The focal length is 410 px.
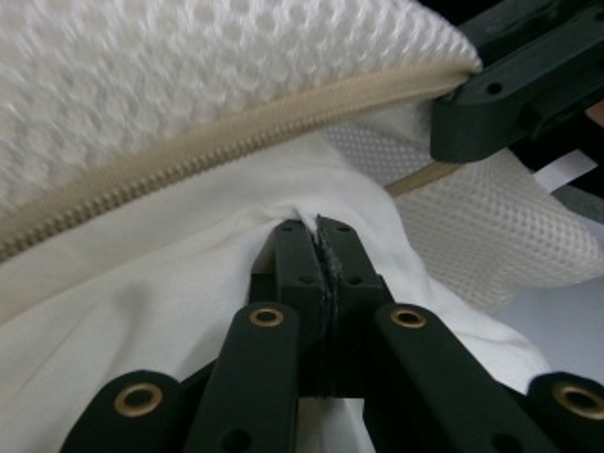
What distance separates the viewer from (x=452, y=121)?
0.315ft

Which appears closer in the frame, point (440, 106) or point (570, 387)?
point (570, 387)

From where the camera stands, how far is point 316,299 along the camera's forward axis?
78 millimetres

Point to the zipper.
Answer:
[159,170]

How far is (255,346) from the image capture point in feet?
0.204

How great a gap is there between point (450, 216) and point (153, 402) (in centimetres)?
14.1

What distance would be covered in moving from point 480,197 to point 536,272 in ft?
0.140

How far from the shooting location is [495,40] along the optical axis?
0.110 metres

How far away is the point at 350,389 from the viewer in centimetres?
8.1

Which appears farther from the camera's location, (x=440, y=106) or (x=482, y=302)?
(x=482, y=302)

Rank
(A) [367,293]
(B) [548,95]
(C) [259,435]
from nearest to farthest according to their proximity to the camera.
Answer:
(C) [259,435] → (A) [367,293] → (B) [548,95]

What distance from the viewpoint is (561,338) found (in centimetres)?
22.5

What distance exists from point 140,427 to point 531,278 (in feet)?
0.561

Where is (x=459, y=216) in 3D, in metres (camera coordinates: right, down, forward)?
(0.062, -0.004, 0.166)

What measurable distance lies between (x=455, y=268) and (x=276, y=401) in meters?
0.148

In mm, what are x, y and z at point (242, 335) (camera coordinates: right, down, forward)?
(-10, 17, 65)

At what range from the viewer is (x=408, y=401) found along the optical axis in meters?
0.057

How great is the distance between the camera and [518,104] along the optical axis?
9.6cm
